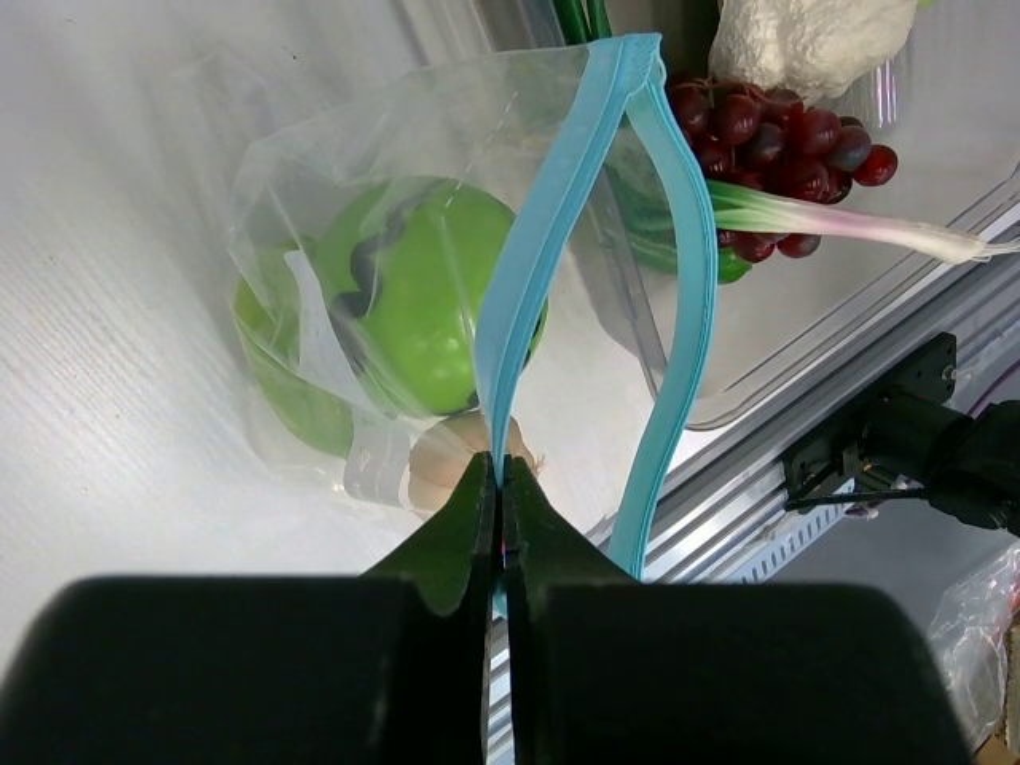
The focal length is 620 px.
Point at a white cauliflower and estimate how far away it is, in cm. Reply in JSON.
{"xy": [805, 47], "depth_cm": 26.8}
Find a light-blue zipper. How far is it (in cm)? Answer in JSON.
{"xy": [625, 72], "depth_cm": 12.6}
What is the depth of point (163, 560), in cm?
29.4
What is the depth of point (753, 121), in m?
0.274
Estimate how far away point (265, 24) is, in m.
0.240
